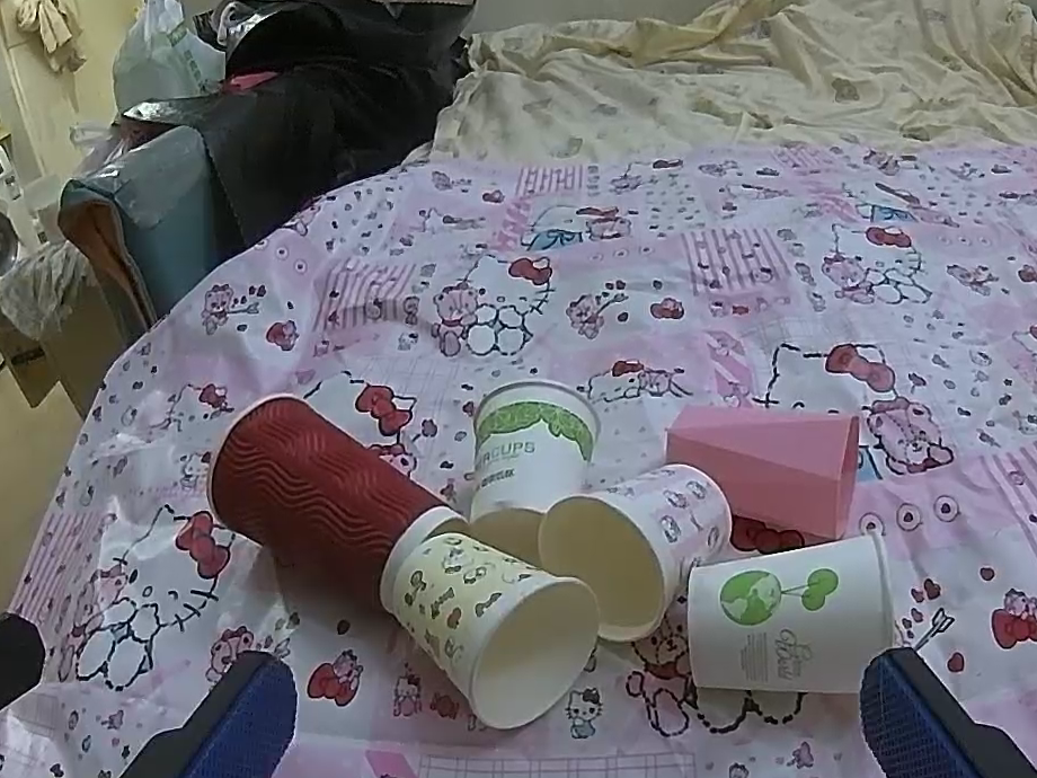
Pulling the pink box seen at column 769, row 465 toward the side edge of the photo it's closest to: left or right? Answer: Right
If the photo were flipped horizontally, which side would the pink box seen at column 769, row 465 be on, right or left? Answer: Left
